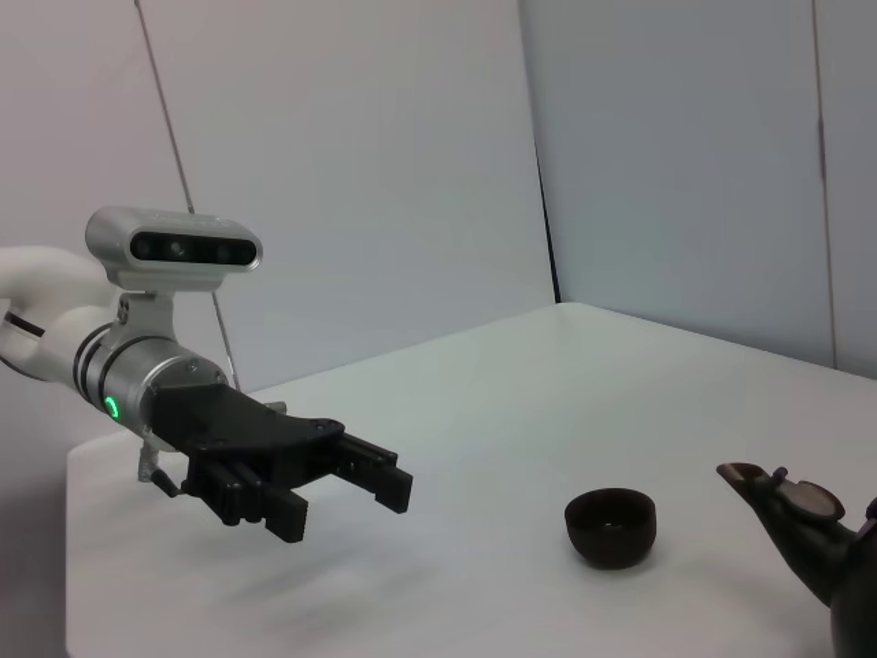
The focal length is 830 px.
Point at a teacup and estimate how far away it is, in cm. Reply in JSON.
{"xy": [613, 527], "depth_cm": 48.5}
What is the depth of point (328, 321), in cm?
91.4
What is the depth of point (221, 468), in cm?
40.3
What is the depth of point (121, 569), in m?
0.56
